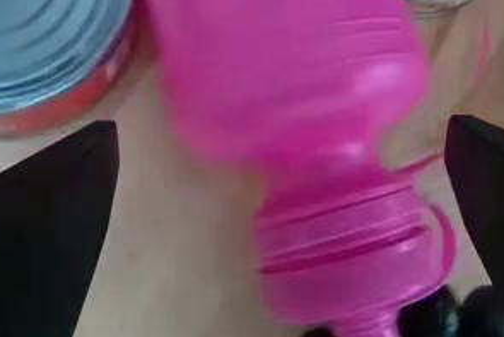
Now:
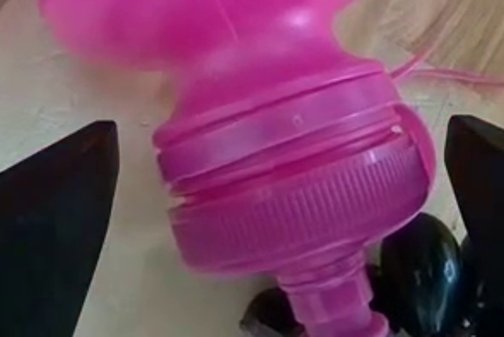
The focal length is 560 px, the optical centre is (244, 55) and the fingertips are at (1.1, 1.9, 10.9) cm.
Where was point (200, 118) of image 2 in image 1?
[282, 217]
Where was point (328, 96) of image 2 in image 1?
[372, 206]
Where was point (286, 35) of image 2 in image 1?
[344, 159]
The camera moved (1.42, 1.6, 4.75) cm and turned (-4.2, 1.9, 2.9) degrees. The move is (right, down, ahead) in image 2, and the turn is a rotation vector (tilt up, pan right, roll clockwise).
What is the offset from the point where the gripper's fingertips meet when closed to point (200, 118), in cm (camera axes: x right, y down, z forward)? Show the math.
Same point in image 1: (282, 217)
Lens distortion: small
With the camera's turn undone = (282, 217) rotated by (4.2, -1.9, -2.9) degrees = (270, 172)
Shift in x = 270 - 200 = 70 px
Pixels from centre = 270 - 244 = 26 px
Depth = (focal length · move right - pixels from centre · move ahead) / shift = (560 · 1.42 - 26 · 4.75) / 70 = (795.2 - 123.5) / 70 = 671.7 / 70 = 9.6 cm
Right of the camera = (x - centre x) · depth / focal length = (200 - 244) · 9.6 / 560 = -0.8 cm
Down from the camera = (y - centre y) · depth / focal length = (118 - 55) · 9.6 / 560 = 1.1 cm
Offset = (right, down, depth) - fingertips = (-0.8, 1.1, 9.6) - (1.1, 1.9, 10.9) = (-1.9, -0.8, -1.3) cm
Is that point where the fingertips would close? maybe
